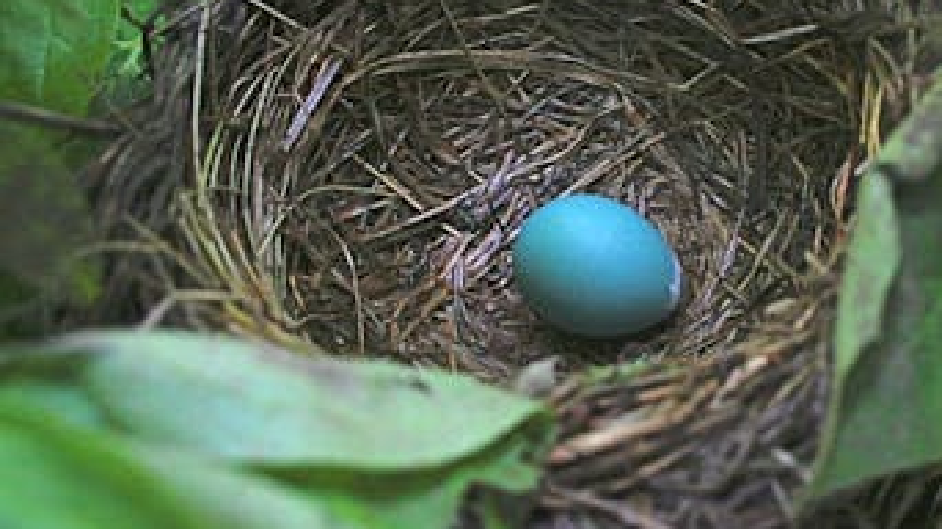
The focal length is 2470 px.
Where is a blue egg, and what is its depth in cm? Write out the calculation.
Pixel: (596, 268)
Edge pixels: (519, 238), (678, 301)
Size in pixels = sqrt((678 - 519)**2 + (301 - 238)**2) = 171 px
Real size ~ 2.9 cm
Distance from the camera = focal length * real size / size in pixels = 2470 * 2.9 / 171 = 41.9 cm
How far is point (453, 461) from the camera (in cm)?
28.7
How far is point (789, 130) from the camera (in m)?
0.419
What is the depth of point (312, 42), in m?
0.401
